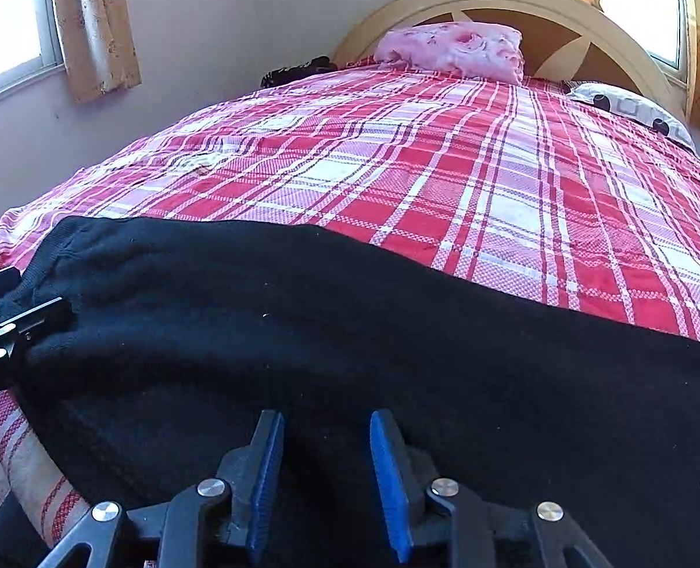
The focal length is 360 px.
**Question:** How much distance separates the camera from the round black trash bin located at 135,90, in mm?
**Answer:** I don't see a round black trash bin.

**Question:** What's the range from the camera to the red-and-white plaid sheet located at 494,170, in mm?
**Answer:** around 317 millimetres

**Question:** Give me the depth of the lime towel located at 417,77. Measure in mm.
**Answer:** I can't answer that: there isn't a lime towel in the photo.

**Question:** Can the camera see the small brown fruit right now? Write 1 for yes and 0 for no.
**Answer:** 0

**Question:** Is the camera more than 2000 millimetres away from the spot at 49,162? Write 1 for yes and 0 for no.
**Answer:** 0

